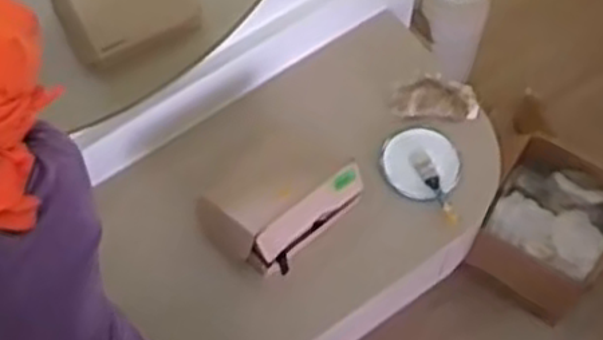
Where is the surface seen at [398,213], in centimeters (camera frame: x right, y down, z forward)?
(19.7, 8.8, 188.7)

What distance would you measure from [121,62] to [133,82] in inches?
2.25

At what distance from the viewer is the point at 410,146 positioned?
1.979 meters

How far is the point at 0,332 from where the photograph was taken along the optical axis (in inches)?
42.90

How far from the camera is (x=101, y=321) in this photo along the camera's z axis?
1265 millimetres

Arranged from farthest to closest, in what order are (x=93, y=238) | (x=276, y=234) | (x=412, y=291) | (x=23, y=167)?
(x=412, y=291), (x=276, y=234), (x=93, y=238), (x=23, y=167)

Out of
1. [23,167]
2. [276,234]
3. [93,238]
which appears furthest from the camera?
[276,234]

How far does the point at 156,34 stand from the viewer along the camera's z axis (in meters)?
2.013

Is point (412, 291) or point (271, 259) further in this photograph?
point (412, 291)

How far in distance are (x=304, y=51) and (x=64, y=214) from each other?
0.989 metres

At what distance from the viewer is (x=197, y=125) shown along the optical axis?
196.6 centimetres

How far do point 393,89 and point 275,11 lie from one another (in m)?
0.316

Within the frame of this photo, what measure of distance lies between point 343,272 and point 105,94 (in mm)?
672

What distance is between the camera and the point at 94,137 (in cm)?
193.0

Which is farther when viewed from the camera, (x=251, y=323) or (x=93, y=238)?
(x=251, y=323)

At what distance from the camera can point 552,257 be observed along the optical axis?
9.015 feet

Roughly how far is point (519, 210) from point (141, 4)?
1.354m

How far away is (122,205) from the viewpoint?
1874 mm

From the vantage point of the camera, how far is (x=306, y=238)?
72.25 inches

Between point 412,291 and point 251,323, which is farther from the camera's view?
point 412,291

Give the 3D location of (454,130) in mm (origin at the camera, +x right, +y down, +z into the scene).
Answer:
(330, -86, 1987)

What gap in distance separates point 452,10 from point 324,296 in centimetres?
106.1

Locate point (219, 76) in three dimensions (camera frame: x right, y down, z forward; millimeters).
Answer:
(-174, -196, 1913)
